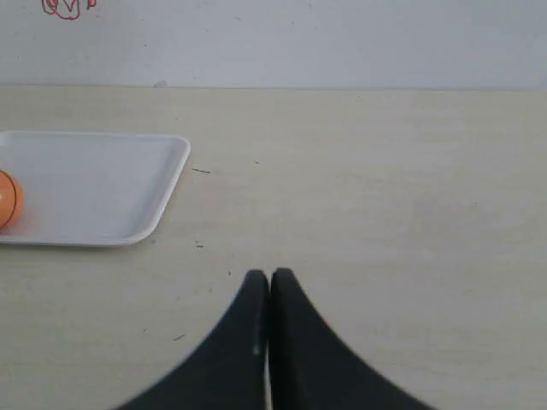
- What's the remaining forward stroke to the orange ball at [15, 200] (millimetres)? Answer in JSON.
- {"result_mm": 277}
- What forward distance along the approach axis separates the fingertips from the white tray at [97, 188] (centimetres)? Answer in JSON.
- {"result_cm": 32.6}
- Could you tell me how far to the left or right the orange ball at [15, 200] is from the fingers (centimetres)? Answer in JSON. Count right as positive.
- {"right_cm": -24.1}
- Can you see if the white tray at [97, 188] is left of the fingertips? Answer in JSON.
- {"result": true}
